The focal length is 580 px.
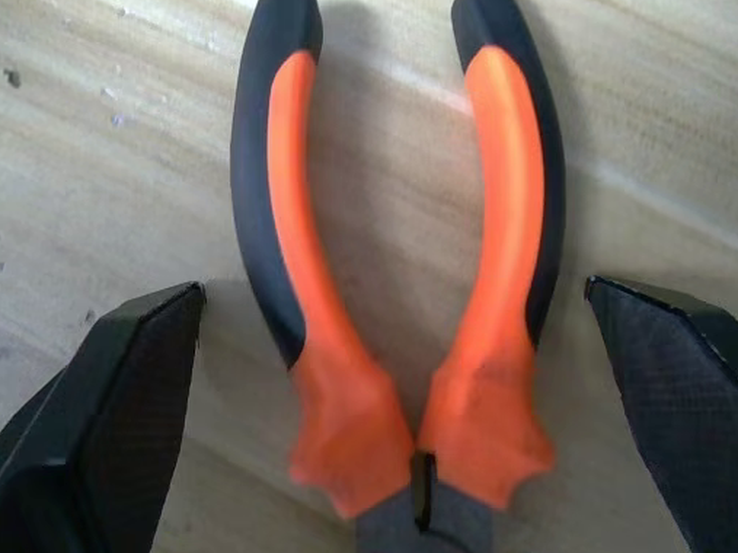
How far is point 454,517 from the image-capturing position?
0.09 meters

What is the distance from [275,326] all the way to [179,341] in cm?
1.7

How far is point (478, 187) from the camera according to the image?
0.11 metres

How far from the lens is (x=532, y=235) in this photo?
9.5cm

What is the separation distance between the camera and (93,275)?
4.14 inches

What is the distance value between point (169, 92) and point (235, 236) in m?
0.03

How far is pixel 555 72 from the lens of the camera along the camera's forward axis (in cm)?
11.6

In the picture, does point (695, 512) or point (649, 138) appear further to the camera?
point (649, 138)

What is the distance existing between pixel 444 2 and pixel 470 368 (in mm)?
76

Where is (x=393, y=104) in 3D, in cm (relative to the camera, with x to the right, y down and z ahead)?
(0.5, -3.4, 11.3)

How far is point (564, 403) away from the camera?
105 mm

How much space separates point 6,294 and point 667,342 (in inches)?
4.39

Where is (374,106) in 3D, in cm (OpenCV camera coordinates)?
(0.1, -3.4, 11.3)

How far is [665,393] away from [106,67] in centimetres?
11.4

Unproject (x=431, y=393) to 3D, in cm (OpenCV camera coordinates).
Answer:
(1.0, 1.9, 9.6)

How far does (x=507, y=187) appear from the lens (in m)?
0.10

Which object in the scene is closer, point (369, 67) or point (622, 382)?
point (622, 382)

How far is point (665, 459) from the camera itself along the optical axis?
8.3 centimetres

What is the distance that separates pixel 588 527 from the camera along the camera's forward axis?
100 mm

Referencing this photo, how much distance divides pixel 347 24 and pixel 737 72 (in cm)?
8.0
